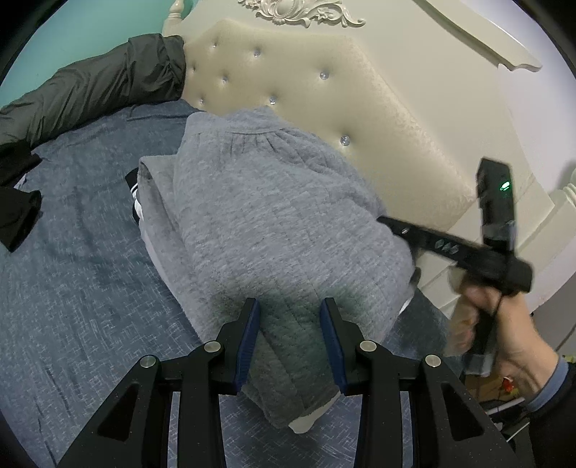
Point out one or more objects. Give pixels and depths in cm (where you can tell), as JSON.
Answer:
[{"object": "headboard", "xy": [360, 107], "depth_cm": 28.2}, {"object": "blue bed", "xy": [72, 288]}]

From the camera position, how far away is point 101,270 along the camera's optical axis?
9.02 inches

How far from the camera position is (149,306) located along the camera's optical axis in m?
0.23

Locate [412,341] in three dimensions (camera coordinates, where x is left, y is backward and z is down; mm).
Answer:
(-189, -282, 141)

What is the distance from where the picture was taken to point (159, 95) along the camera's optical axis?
19.02 inches

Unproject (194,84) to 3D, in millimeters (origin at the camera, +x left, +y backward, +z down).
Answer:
(237, -422, -416)

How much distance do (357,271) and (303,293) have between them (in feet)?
0.12

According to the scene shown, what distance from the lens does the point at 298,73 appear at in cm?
29.7

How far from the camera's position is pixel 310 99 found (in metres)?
0.32

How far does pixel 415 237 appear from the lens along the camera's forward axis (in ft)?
0.48

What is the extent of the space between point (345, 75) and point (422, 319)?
410 millimetres

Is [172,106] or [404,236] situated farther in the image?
[172,106]

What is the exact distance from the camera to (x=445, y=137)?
0.24 m

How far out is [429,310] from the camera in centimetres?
32.7

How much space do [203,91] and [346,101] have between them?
0.36m

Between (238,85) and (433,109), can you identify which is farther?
(238,85)

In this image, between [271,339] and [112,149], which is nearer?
[271,339]

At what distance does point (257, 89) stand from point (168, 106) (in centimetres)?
35.6
